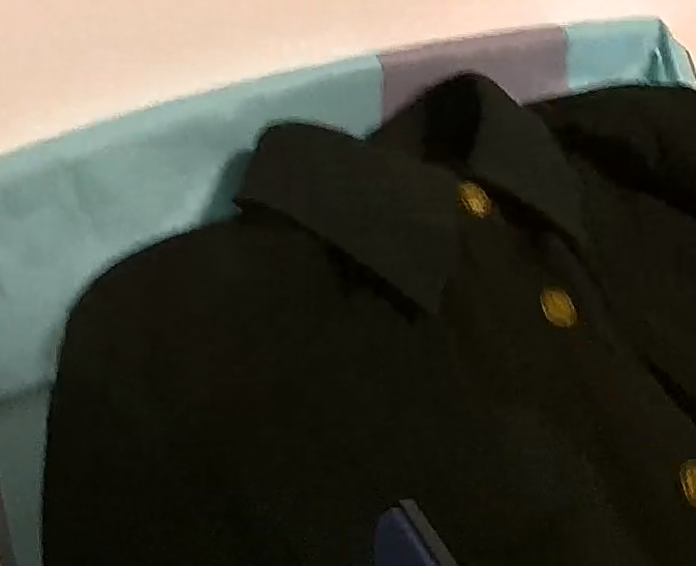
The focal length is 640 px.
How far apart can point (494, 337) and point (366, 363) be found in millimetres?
53

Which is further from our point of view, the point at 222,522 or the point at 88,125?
the point at 88,125

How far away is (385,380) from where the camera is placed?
211 mm

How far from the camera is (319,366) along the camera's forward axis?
0.21 metres

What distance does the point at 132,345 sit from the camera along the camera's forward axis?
0.21m

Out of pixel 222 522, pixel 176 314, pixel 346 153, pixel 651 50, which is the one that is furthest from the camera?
pixel 651 50

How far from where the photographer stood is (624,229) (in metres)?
0.28

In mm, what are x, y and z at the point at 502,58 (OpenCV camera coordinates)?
(109, -146, 397)

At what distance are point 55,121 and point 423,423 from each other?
219mm

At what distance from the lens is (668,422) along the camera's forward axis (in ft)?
0.69

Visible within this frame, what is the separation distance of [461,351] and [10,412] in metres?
0.17

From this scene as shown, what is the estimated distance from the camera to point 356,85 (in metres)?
0.35

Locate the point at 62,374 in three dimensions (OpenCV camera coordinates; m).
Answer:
(-0.100, 0.032, 0.207)

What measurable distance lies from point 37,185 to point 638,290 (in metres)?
0.28

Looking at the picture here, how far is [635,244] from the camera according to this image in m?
0.27

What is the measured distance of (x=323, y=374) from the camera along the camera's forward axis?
8.24 inches

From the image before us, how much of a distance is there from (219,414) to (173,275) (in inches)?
2.82

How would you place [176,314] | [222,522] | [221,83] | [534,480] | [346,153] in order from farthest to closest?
[221,83]
[346,153]
[176,314]
[534,480]
[222,522]

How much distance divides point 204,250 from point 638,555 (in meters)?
0.20

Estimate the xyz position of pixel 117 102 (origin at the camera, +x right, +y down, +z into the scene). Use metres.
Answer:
(-0.109, -0.091, 0.293)

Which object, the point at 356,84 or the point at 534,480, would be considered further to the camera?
the point at 356,84

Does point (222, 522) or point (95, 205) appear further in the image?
point (95, 205)

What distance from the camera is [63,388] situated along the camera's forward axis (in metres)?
0.20
